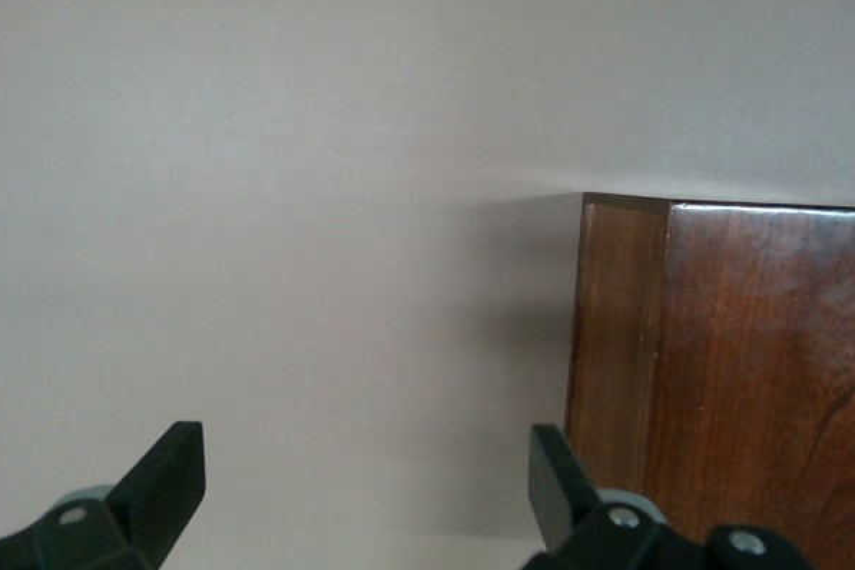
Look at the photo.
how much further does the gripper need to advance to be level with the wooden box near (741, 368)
9.2 in
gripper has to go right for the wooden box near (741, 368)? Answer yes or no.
yes
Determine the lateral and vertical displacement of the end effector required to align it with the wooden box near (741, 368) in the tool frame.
10.1 in right, 1.9 in down
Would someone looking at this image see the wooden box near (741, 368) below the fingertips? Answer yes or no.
no
